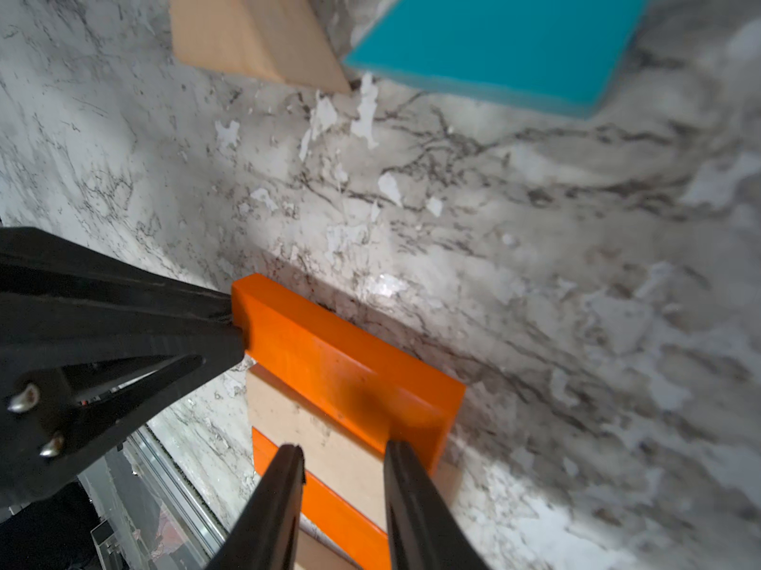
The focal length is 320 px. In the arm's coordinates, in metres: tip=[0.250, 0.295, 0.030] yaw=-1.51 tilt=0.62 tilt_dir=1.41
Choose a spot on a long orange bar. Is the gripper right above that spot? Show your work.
Long orange bar: at (378, 390)
Going straight down, the gripper lands at: (356, 441)
Gap right in the image ≈ 0.007 m
Gap up in the image ≈ 0.023 m
Image right, in the arm's axes = (cos(yaw), sin(yaw)) = (cos(-1.51), sin(-1.51)) = (0.061, -0.998)
Image up, in the arm's axes = (-sin(yaw), cos(yaw)) = (0.998, 0.061)
Move = gap right × image right + gap up × image up = 0.007 × (0.061, -0.998) + 0.023 × (0.998, 0.061) = (0.023, -0.006) m
Target = tip + move = (0.250, 0.295) + (0.023, -0.006) = (0.273, 0.289) m
Length of the move = √(0.023² + (-0.006)²) = 0.024 m
Lined up (within 0.02 m)? 0.024 ≥ 0.02, so no
